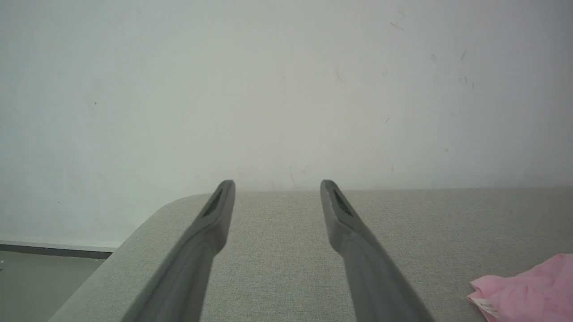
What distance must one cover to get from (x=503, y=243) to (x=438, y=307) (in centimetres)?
15.4

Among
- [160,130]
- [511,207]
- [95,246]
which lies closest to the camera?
[511,207]

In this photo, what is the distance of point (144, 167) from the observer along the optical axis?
25.46 inches

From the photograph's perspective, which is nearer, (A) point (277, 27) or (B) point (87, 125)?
(A) point (277, 27)

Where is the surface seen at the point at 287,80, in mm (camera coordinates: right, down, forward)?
(7, -176, 509)

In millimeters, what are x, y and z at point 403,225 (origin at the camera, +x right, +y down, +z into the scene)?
(177, 103, 325)

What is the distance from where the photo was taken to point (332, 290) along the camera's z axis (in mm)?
236

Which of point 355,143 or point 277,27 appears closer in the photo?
point 277,27

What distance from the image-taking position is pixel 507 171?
1.793ft

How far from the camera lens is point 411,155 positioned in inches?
21.85

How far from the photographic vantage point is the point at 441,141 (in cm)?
53.3

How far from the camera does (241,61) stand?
0.500 m

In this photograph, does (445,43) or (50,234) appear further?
(50,234)

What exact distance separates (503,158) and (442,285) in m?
0.516

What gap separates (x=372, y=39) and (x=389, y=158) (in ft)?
0.946

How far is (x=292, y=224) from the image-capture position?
1.153 ft

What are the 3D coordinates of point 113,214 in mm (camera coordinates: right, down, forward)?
(-588, 201, 739)

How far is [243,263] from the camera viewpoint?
0.940 ft

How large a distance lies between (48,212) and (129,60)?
0.716 m

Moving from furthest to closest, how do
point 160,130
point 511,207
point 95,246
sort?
point 95,246, point 160,130, point 511,207

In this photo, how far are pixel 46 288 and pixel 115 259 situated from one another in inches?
32.47

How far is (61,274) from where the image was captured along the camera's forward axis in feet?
2.662

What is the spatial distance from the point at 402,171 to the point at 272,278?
465 mm
